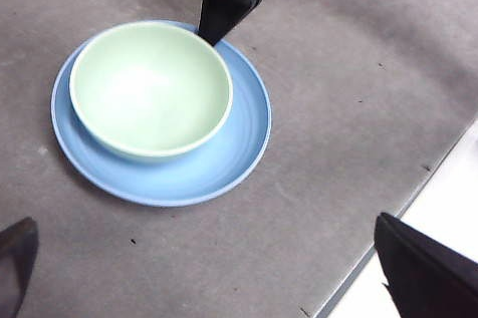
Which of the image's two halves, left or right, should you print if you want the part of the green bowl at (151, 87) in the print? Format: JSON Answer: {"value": "left"}
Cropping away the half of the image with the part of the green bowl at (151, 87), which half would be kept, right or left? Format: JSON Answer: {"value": "right"}
